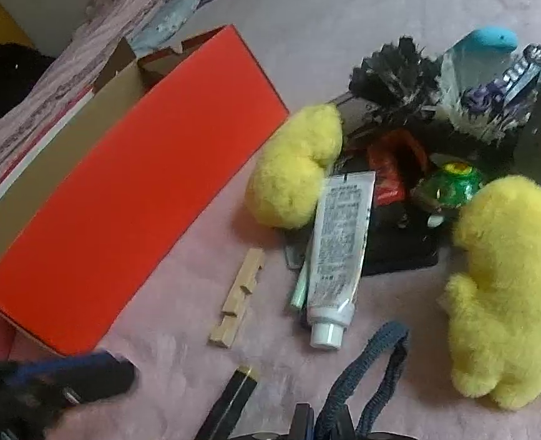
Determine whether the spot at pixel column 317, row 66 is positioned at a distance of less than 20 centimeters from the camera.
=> no
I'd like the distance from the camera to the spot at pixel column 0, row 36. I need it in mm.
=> 2349 millimeters
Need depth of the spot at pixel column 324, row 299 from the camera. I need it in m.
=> 0.266 meters
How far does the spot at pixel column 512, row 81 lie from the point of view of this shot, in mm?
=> 225 millimeters
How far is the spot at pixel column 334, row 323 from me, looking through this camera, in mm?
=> 257 millimeters
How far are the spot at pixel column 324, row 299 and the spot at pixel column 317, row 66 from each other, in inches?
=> 15.2 inches
